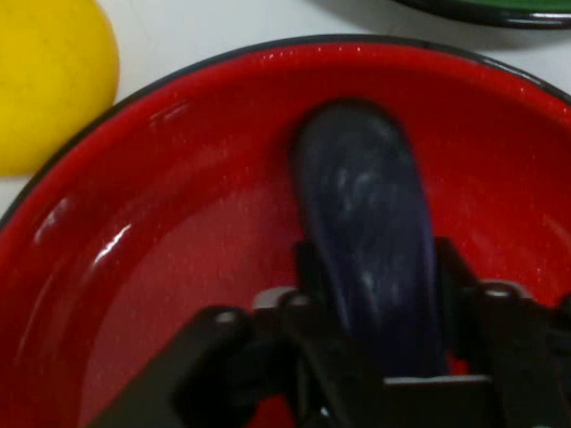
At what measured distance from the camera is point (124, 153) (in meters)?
0.21

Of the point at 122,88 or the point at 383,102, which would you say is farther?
the point at 122,88

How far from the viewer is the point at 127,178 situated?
0.702 feet

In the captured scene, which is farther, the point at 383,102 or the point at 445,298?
the point at 383,102

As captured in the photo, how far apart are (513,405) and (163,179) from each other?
5.75 inches

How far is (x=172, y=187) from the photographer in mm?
222

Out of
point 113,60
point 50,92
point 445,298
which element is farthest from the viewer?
point 113,60

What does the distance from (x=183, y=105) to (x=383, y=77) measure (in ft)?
0.20

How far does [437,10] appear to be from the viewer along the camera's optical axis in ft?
0.67

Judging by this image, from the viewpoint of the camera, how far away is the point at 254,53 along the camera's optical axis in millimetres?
201

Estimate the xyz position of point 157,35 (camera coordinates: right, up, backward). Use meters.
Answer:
(-0.047, 0.065, -0.238)

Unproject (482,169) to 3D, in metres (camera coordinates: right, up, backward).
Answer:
(0.064, 0.015, -0.216)

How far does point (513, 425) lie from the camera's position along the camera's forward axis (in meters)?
0.10

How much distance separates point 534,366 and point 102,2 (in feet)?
0.65

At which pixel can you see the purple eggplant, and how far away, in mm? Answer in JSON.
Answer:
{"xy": [366, 212], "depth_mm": 186}

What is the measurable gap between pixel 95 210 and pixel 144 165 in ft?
0.07

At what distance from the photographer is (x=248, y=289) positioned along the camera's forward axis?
0.22m

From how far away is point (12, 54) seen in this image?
180 millimetres
